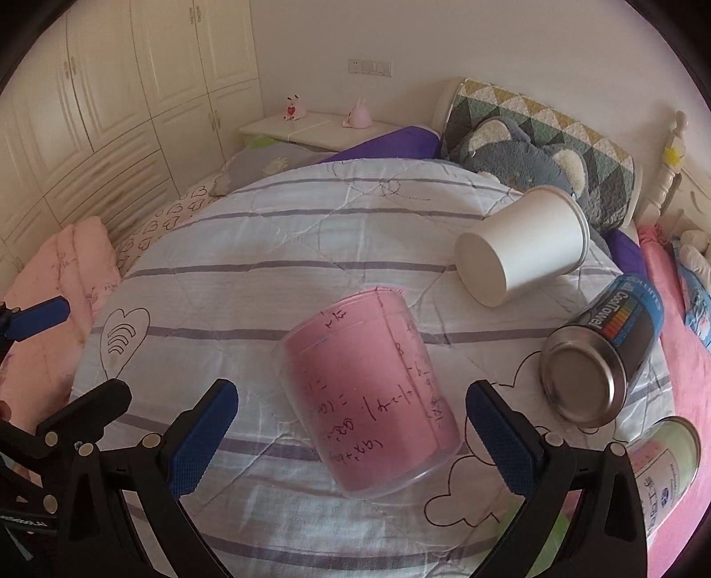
**Question:** Please estimate how far the spot at pixel <187, 122> lies from the spot at pixel <191, 236>. I need it in mm.
**Answer:** about 1690 mm

**Question:** Would the spot at pixel <187, 122> be more than 600 mm from the camera in this shot?
**Answer:** yes

**Question:** Which is further off, the spot at pixel <191, 236> or the spot at pixel <559, 170>?
**Answer:** the spot at pixel <559, 170>

